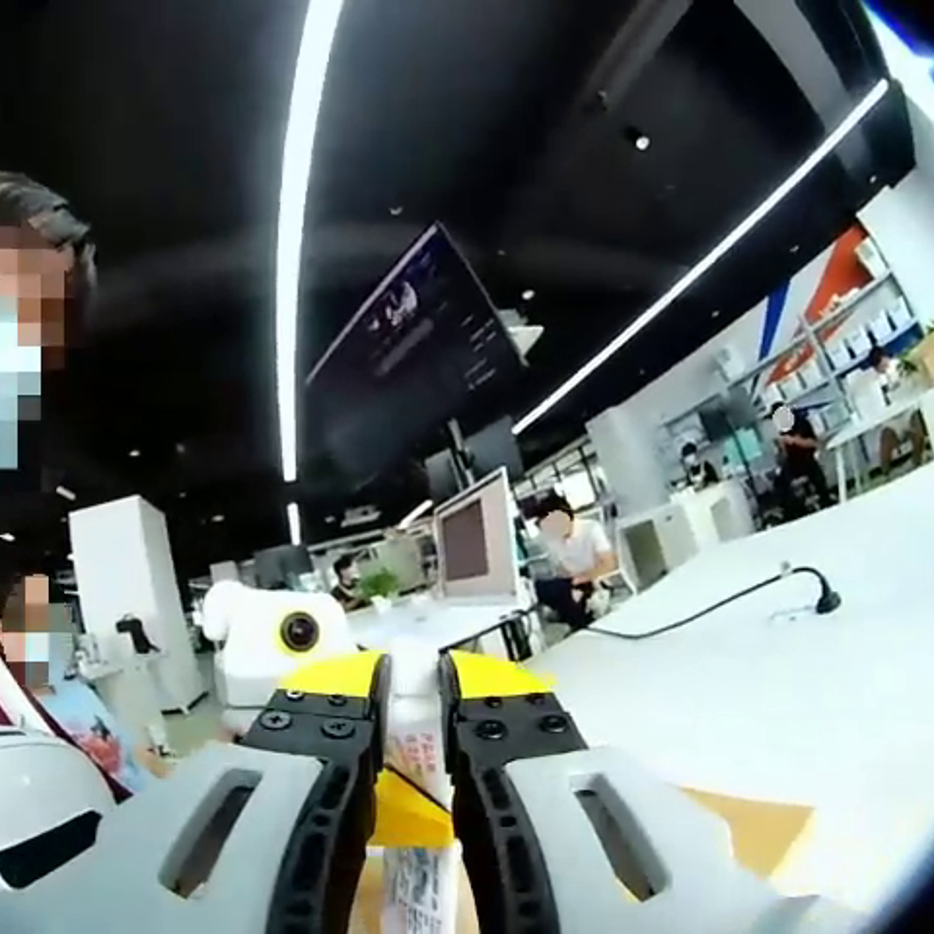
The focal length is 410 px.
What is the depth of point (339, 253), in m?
2.634
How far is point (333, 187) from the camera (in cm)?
213.3
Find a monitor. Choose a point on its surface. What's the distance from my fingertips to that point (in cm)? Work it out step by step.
Where the fingertips would meet: at (448, 637), depth ≈ 12.8 cm
Monitor: at (475, 543), depth ≈ 82.7 cm
Ahead = object depth − fingertip depth = 82.7 − 12.8 = 69.9 cm
Right of the fingertips ≈ 11.4 cm
Down from the fingertips ≈ 9.7 cm
Total distance = √(ahead² + right² + down²) = √(69.9² + 11.4² + 9.7²) = 71.5 cm
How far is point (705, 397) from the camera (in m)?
4.353
